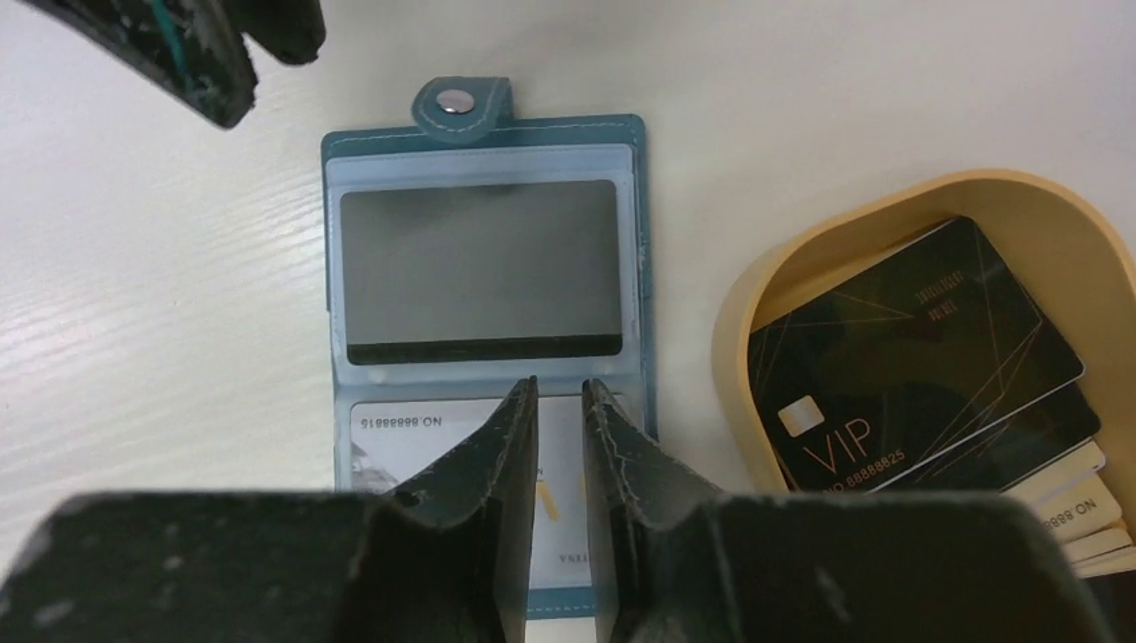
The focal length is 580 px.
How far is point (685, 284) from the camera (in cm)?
18.6
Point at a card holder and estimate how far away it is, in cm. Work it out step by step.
Pixel: (486, 231)
Edge pixels: (332, 354), (653, 340)
Span in pixels = sqrt((653 - 332)^2 + (354 - 340)^2) = 321 px
True span ≈ 10.3 cm
Depth = focal length * true span / span in pixels = 580 * 10.3 / 321 = 18.6 cm
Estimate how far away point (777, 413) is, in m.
0.167
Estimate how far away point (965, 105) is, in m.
0.184
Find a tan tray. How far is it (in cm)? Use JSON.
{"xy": [1058, 244], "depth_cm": 15.3}
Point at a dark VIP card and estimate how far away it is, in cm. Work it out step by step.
Pixel: (920, 351)
Edge pixels: (852, 277), (951, 450)
Span in pixels = sqrt((951 - 852)^2 + (450 - 277)^2) = 199 px
True span ≈ 5.5 cm
Depth = focal length * true span / span in pixels = 580 * 5.5 / 199 = 16.0 cm
